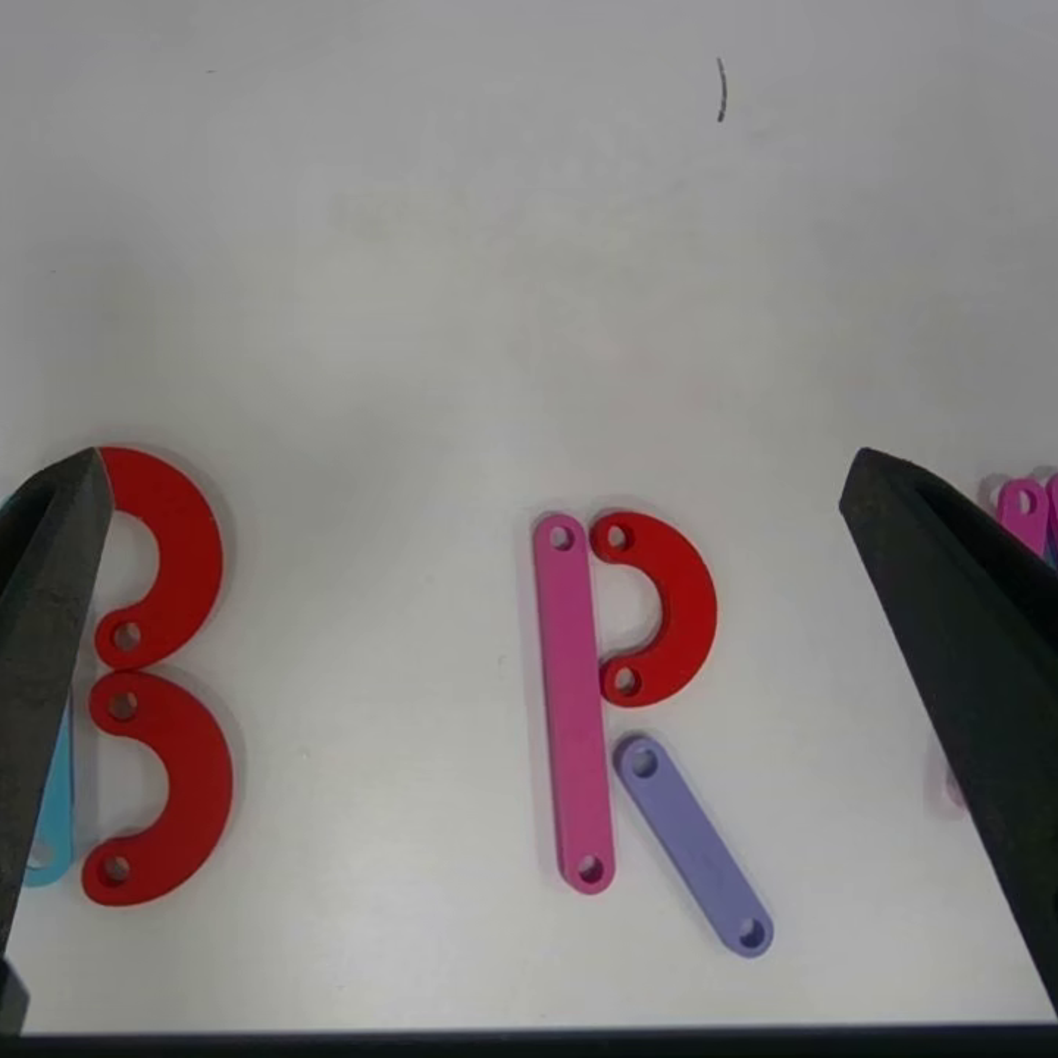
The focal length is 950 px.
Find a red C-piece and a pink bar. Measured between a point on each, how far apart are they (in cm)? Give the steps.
Red C-piece: at (638, 541), depth ≈ 34.2 cm
Pink bar: at (560, 548), depth ≈ 33.8 cm
Gap in the image plane ≈ 2.9 cm
Depth gap = 34.2 − 33.8 = 0.4 cm
Total distance = √(gap in the image plane² + depth gap²) = √(2.9² + 0.4²) = 2.9 cm
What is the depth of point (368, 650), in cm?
32.4
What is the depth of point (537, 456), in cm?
34.3
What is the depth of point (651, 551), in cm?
34.3
